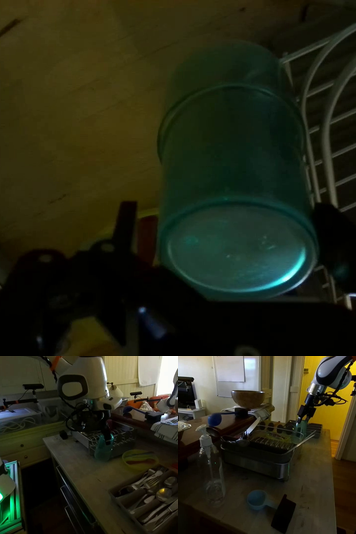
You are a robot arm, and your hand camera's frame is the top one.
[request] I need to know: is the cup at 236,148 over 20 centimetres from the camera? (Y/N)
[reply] N
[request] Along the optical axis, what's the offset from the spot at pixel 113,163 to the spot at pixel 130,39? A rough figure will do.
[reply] -5 centimetres
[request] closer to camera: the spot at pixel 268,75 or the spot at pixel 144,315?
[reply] The spot at pixel 144,315
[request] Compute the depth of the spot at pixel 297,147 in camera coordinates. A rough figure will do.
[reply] 18 centimetres
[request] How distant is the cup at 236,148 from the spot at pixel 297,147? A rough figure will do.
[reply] 4 centimetres
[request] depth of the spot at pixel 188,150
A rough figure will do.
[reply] 17 centimetres
